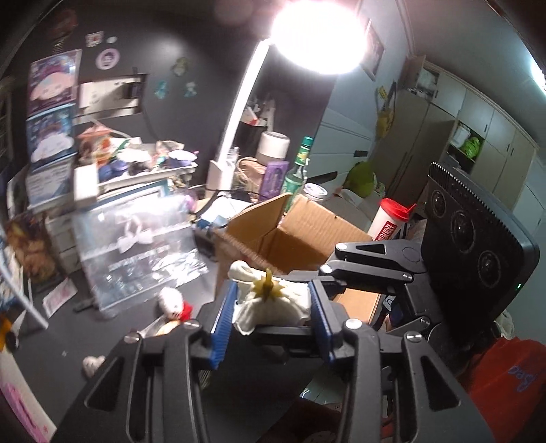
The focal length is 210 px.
open brown cardboard box pixel ... (300, 232)
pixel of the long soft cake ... not in view
